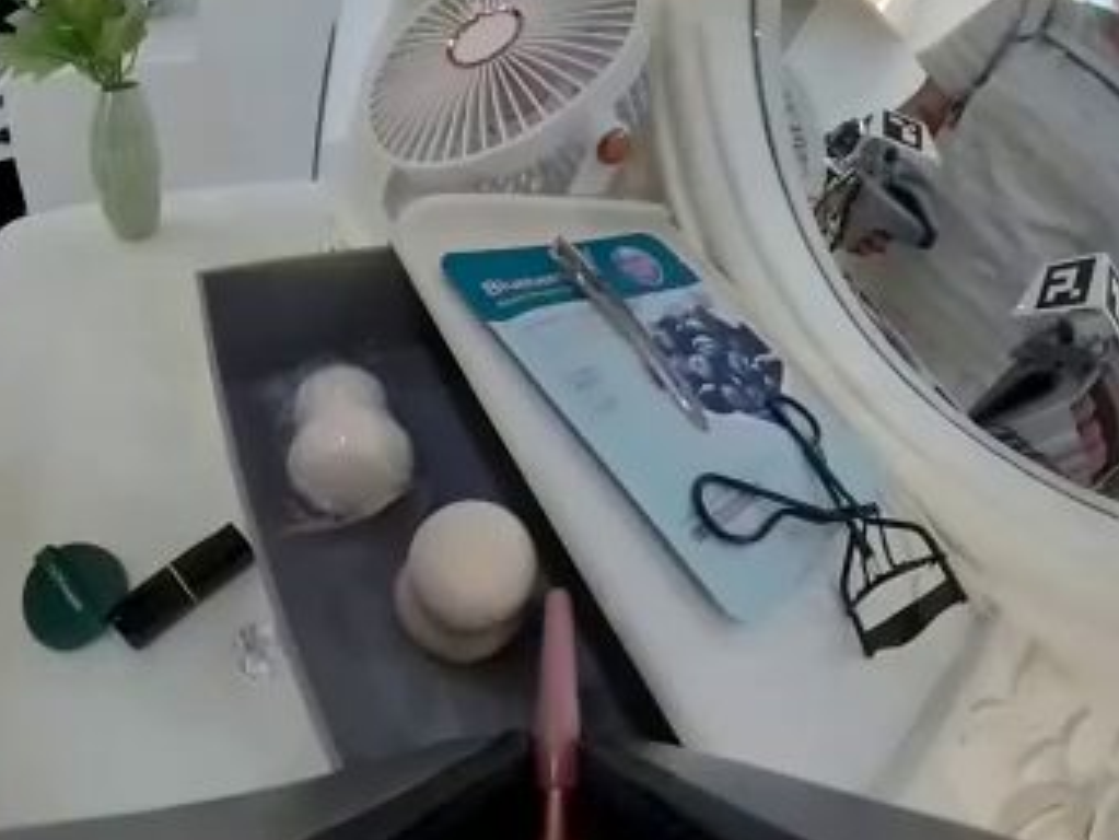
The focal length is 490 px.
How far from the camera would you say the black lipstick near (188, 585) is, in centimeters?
20 centimeters.
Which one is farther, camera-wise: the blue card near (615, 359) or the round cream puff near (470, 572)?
The blue card.
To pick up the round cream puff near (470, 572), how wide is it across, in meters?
0.03 meters.
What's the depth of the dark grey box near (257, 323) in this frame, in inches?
6 inches.
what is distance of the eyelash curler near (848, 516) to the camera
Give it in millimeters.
141 millimeters.
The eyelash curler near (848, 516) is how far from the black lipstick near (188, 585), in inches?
11 inches.
